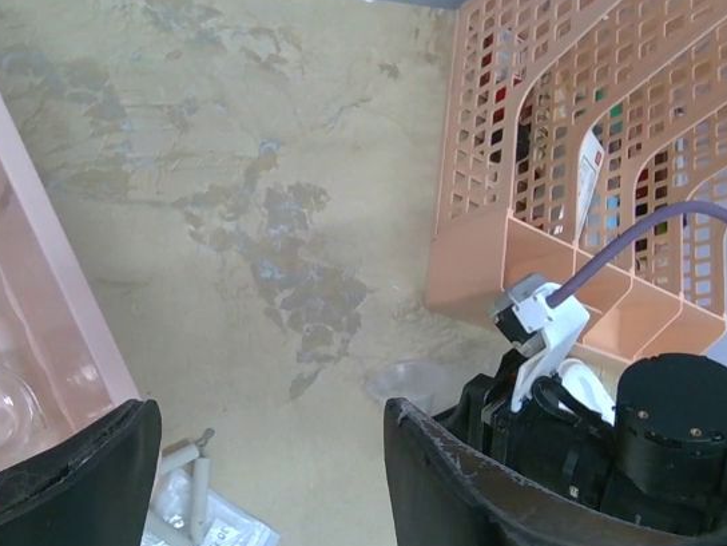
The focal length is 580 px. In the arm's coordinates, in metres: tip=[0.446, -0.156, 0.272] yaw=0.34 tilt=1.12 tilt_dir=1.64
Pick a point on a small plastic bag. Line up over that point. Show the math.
Small plastic bag: pixel (238, 543)
Spot straight below the gripper: (97, 429)
Offset right in the picture ≈ 0.099 m
Offset up in the picture ≈ -0.077 m
Picture right, in the arm's axes = (cos(yaw), sin(yaw)) = (cos(0.34), sin(0.34)) = (0.943, 0.333)
Picture up, in the arm's axes = (-sin(yaw), cos(yaw)) = (-0.333, 0.943)
Move = offset right * picture right + offset up * picture up = 0.099 * (0.943, 0.333) + (-0.077) * (-0.333, 0.943) = (0.119, -0.040) m
New position = tip + move = (0.446, -0.156) + (0.119, -0.040) = (0.565, -0.196) m
Length of the move = sqrt(0.119^2 + (-0.040)^2) = 0.126 m
Lined up to begin with (within 0.02 m)? 0.126 >= 0.02, so no
